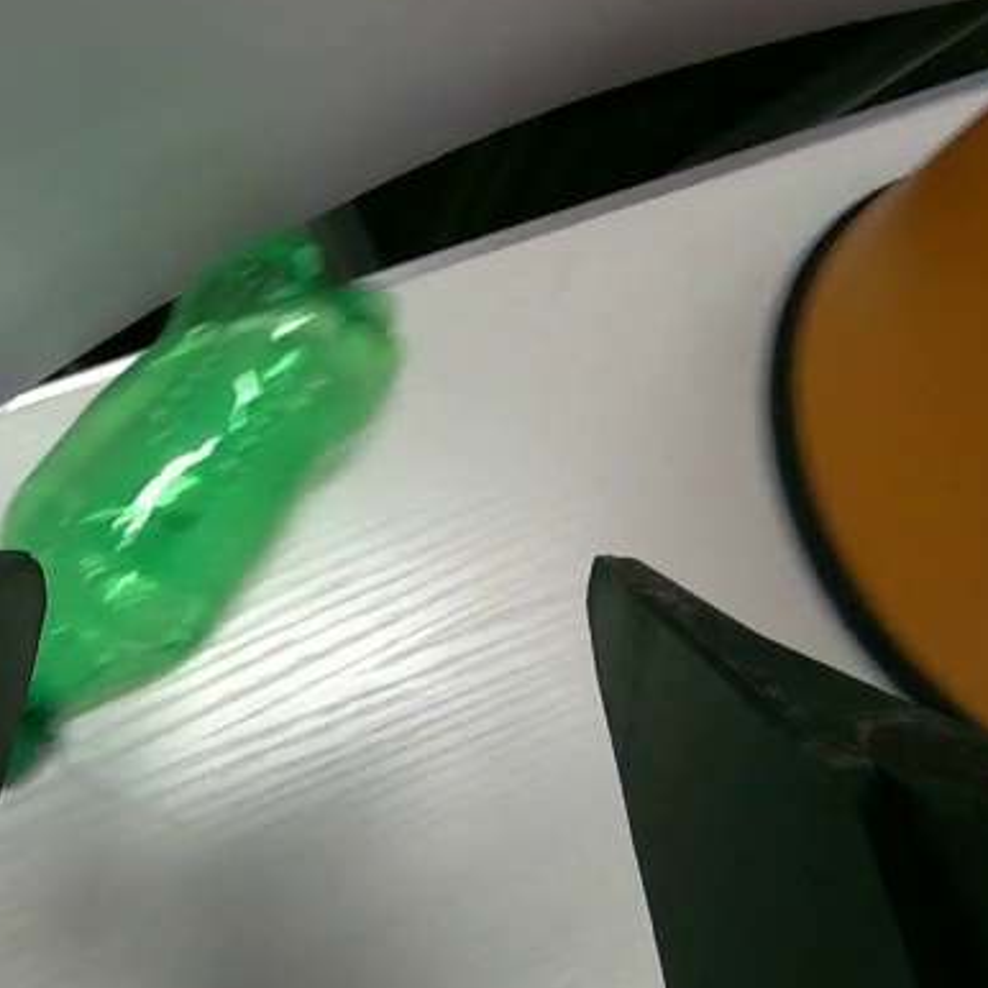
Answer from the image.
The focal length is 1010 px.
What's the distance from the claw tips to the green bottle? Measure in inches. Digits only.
4.4
